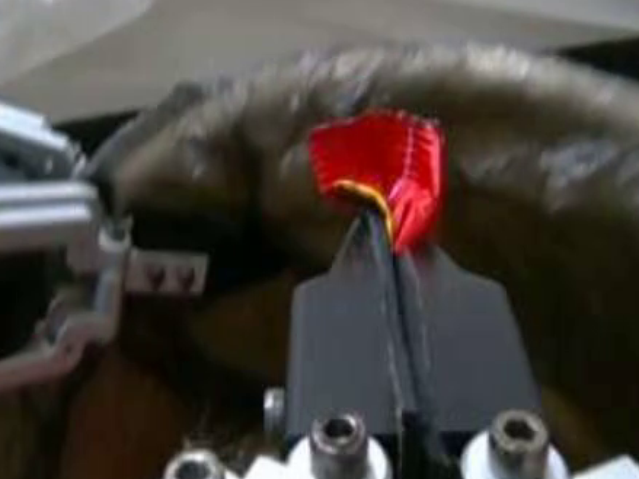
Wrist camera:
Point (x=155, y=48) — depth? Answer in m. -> Maybe 0.596 meters.
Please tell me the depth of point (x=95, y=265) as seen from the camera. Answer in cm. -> The depth is 23.5 centimeters.
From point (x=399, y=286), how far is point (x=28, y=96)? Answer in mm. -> Just about 570 millimeters.
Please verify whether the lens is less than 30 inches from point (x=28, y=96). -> yes
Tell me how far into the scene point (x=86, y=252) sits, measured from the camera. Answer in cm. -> Maybe 23.2 centimeters.
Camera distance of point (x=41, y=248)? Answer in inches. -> Approximately 8.8 inches.
